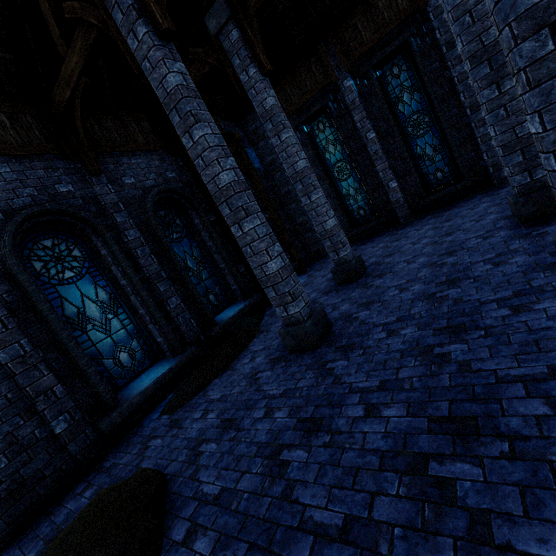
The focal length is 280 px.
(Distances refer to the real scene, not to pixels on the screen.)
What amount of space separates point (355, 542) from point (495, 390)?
5.56 feet

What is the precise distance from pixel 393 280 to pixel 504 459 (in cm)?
437

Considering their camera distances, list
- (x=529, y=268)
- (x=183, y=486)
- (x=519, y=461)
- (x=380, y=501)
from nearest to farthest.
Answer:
(x=519, y=461), (x=380, y=501), (x=183, y=486), (x=529, y=268)

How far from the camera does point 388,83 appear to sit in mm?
9672

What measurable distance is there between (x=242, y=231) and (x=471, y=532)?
421 centimetres

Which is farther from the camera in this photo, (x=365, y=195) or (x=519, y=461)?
(x=365, y=195)

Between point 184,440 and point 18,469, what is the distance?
104 inches

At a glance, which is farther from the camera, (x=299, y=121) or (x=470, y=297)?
(x=299, y=121)

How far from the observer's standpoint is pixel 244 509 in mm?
2611

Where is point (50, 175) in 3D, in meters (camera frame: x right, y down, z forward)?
(-4.86, -2.20, 5.95)

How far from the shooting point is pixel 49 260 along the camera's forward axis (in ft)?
19.1

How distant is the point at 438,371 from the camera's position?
9.79ft

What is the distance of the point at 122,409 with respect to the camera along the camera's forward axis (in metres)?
5.28

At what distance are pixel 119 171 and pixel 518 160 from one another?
874 cm

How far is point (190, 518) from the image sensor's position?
2836 millimetres

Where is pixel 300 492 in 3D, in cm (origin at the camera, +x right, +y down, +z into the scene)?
(20, 192, 249)

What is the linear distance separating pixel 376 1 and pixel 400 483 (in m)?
12.2

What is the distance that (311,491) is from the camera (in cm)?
244

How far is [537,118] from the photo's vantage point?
2660 mm

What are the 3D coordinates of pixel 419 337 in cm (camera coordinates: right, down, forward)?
(188, 79, 370)

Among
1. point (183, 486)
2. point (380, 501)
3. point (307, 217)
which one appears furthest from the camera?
point (307, 217)

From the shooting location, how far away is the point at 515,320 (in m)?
3.11

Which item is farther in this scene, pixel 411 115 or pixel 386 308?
pixel 411 115
